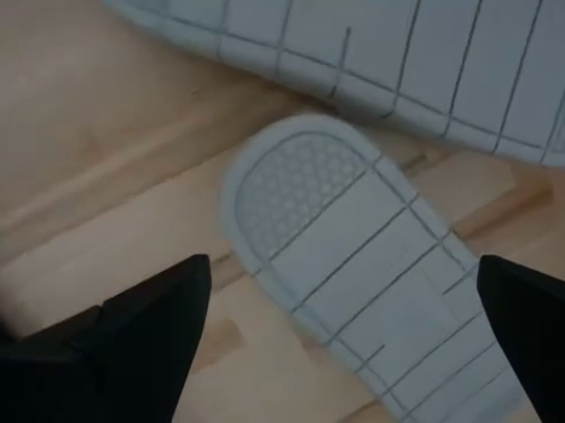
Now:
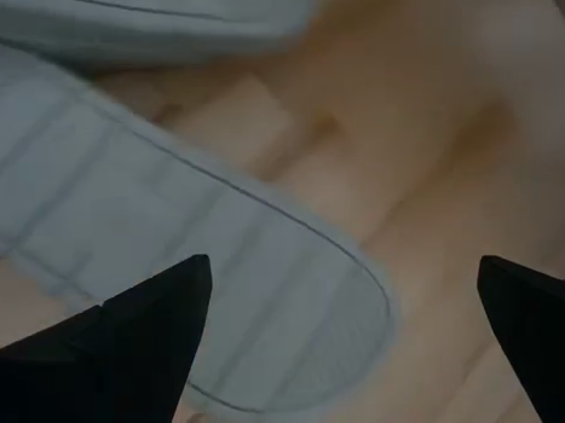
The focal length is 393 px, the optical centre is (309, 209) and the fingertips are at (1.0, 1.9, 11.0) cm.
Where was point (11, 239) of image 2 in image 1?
[334, 331]
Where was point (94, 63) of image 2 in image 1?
[383, 124]
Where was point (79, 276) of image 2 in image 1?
[373, 359]
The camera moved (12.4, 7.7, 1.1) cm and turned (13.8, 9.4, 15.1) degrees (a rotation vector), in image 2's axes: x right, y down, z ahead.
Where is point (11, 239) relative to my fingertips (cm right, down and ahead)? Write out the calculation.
Same point in image 1: (334, 331)
Lens distortion: small
With the camera's turn undone = (334, 331) rotated by (-13.8, -9.4, -15.1) degrees = (317, 440)
Parallax in x = 317 - 11 = 306 px
Pixels from centre = 317 - 309 = 8 px
Depth = (focal length × move right - pixels from centre × move ahead) / parallax = (393 × 12.4 - 8 × 1.1) / 306 = (4873.2 - 8.8) / 306 = 4864.4 / 306 = 15.9 cm
Right of the camera ≈ -12.2 cm
Down from the camera ≈ 1.3 cm
Offset = (right, down, depth) - fingertips = (-12.2, 1.3, 15.9) - (1.0, 1.9, 11.0) = (-13.2, -0.6, 4.9) cm
Is that point where the fingertips would close? no
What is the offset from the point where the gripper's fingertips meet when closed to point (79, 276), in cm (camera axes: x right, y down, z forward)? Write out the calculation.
Same point in image 1: (373, 359)
Lens distortion: small
With the camera's turn undone = (373, 359) rotated by (-13.8, -9.4, -15.1) degrees = (366, 458)
Parallax in x = 366 - 79 = 287 px
Pixels from centre = 366 - 309 = 57 px
Depth = (focal length × move right - pixels from centre × move ahead) / parallax = (393 × 12.4 - 57 × 1.1) / 287 = (4873.2 - 62.7) / 287 = 4810.5 / 287 = 16.8 cm
Right of the camera ≈ -10.0 cm
Down from the camera ≈ 2.9 cm
Offset = (right, down, depth) - fingertips = (-10.0, 2.9, 16.8) - (1.0, 1.9, 11.0) = (-11.0, 1.0, 5.8) cm
Is that point where the fingertips would close? no
